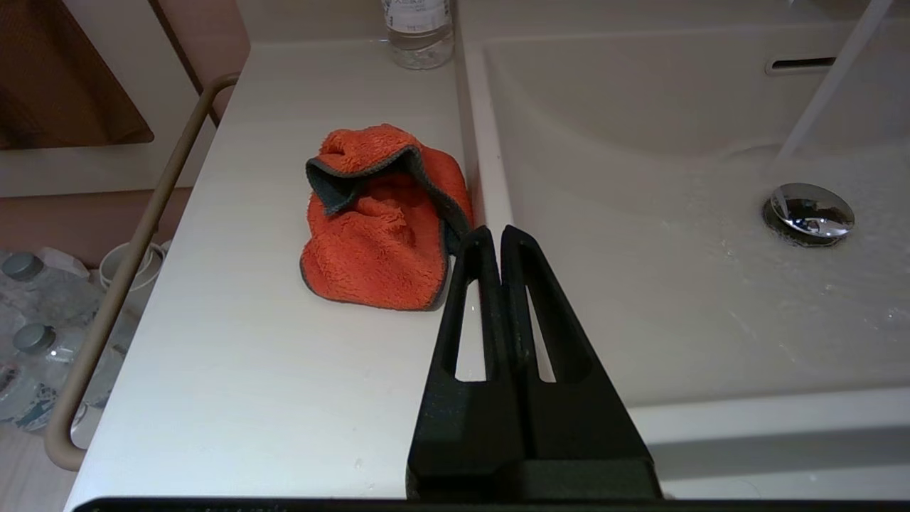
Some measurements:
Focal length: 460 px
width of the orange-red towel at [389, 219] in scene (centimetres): 10.5
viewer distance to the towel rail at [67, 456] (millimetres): 264
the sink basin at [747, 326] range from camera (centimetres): 34.3
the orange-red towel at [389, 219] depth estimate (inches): 11.1
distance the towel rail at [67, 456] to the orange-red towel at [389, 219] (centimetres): 22.9
